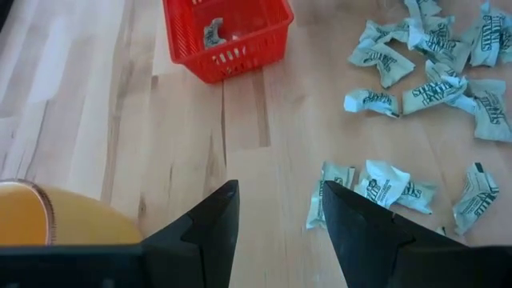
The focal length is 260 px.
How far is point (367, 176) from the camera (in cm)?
19.6
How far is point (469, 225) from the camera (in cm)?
17.7
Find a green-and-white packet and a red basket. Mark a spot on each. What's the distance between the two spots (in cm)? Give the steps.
Green-and-white packet: at (481, 192), depth ≈ 17.7 cm
Red basket: at (258, 19), depth ≈ 29.9 cm
Offset in the image plane ≈ 23.6 cm
Depth offset = 29.9 - 17.7 = 12.2 cm
Distance = √(offset in the image plane² + depth offset²) = √(23.6² + 12.2²) = 26.6 cm
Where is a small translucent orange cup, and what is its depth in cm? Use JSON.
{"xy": [50, 216], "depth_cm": 14.0}
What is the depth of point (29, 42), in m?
0.38
